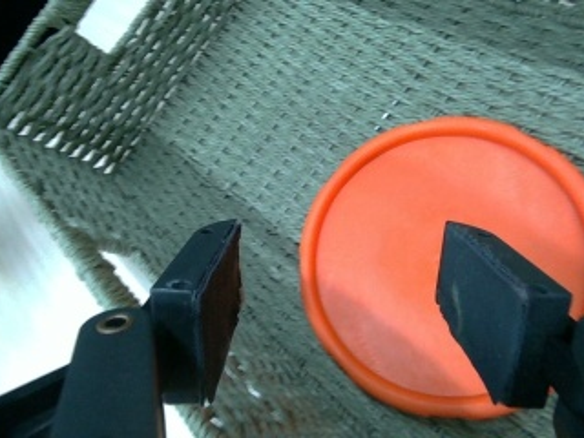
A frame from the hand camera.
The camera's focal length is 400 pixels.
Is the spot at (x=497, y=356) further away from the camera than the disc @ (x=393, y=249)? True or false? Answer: false
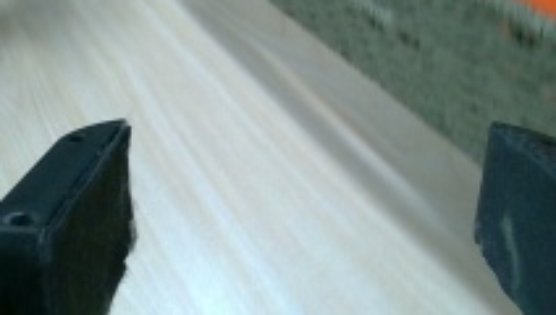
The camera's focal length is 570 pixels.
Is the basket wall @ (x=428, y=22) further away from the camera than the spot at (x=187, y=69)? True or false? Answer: false
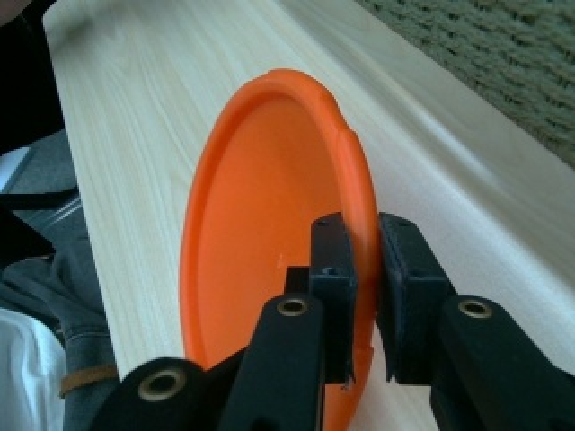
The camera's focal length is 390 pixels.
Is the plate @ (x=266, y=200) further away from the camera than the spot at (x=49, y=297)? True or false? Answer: false
